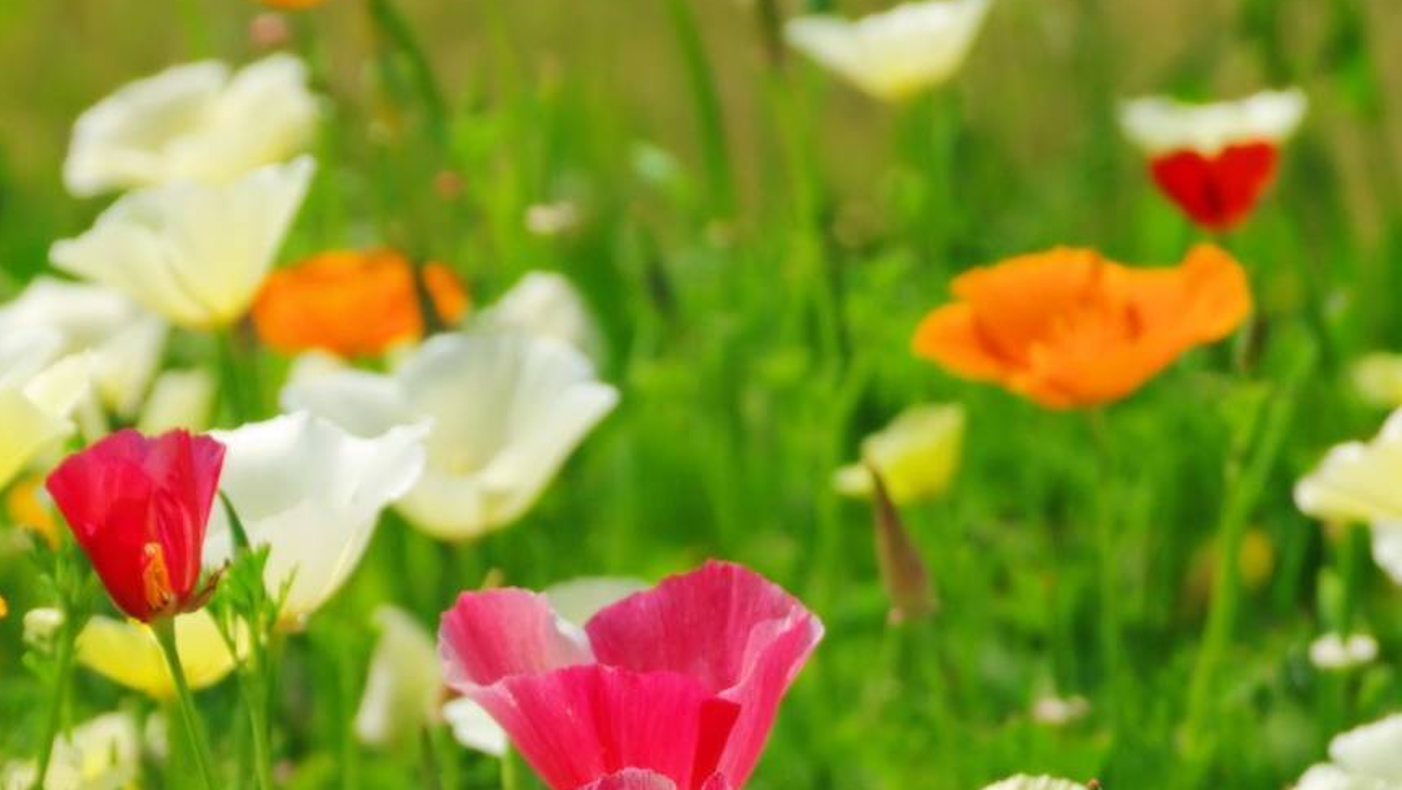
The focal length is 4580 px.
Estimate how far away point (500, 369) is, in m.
0.99
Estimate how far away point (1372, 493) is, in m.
0.88
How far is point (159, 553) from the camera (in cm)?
72.6
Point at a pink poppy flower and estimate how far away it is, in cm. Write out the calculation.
Pixel: (636, 675)
Edge pixels: (449, 680), (799, 667)
Apparent size = sqrt((799 - 449)**2 + (680 - 667)**2) = 350 px
Actual size ~ 5.4 cm
Depth = focal length * actual size / apparent size = 4580 * 5.4 / 350 = 70.7 cm
